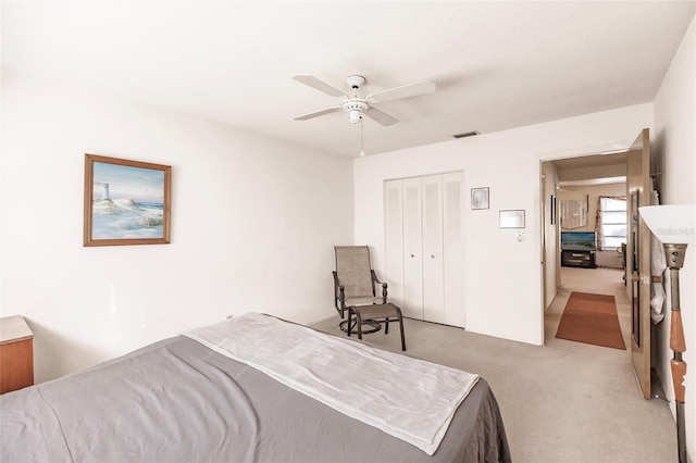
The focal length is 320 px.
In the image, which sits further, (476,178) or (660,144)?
(476,178)

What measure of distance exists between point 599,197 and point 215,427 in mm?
11050

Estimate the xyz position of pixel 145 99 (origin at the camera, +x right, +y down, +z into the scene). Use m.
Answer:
(-1.74, -1.13, 2.71)

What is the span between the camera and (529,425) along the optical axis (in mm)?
2135

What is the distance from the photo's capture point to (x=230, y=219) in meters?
3.45

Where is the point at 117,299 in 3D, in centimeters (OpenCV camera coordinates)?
(-193, 57, 266)

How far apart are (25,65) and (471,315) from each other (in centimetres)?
477

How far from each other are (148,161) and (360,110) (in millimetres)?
1996

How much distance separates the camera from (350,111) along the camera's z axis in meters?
2.25

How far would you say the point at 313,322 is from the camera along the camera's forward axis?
4332mm

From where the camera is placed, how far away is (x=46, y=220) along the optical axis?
2.31m

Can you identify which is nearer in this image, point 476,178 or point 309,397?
point 309,397

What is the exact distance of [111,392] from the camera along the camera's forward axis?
4.85 ft

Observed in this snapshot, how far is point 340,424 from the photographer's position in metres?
1.24

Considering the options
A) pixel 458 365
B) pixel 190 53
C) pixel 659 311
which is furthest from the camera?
pixel 458 365

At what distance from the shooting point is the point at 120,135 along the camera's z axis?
8.79 feet

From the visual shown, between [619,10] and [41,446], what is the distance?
3230 mm

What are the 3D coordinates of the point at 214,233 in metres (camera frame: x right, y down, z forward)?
(-1.40, 0.02, 3.33)

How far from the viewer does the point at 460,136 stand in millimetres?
3951

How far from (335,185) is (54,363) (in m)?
3.56

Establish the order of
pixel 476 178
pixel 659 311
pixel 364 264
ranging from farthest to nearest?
pixel 364 264 → pixel 476 178 → pixel 659 311

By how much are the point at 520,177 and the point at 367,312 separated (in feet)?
7.69

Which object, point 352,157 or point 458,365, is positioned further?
point 352,157
